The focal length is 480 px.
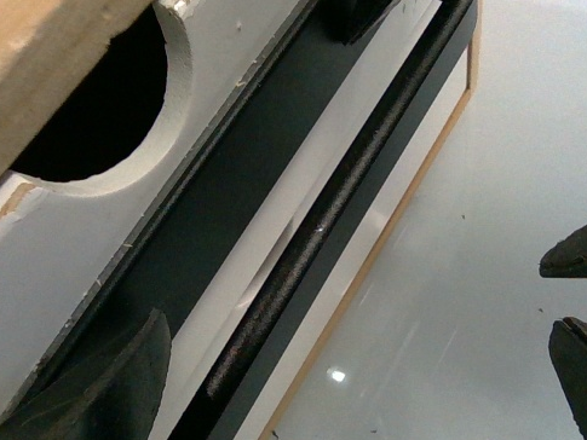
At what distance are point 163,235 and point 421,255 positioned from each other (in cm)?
19.4

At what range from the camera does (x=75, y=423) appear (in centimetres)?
6.9

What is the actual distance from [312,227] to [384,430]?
6.81 inches

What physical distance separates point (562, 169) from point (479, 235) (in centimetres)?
6.1

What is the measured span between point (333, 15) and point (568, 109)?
22.5 centimetres

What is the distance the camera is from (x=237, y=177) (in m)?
0.11

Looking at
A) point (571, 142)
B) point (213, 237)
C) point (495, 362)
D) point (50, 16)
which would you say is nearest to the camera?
point (50, 16)

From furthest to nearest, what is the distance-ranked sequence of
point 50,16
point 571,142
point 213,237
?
point 571,142, point 213,237, point 50,16

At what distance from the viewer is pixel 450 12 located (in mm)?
115

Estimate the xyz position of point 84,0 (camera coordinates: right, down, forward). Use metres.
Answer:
(-0.035, -0.037, 0.083)

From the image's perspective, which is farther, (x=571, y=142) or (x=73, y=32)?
(x=571, y=142)

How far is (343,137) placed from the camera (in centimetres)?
14.9

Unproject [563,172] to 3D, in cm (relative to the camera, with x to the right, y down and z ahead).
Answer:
(15.2, -2.7, 26.5)

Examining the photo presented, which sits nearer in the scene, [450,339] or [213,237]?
[213,237]

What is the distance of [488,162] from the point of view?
282mm

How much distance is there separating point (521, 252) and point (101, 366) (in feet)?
0.75

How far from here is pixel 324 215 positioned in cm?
9.8

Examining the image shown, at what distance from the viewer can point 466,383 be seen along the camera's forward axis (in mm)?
230

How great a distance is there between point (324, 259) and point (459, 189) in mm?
202

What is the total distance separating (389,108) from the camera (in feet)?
0.35

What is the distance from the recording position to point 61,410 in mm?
70

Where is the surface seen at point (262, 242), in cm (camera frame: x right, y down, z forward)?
(-0.9, 0.6, 13.8)

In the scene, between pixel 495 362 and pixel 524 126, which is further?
pixel 524 126
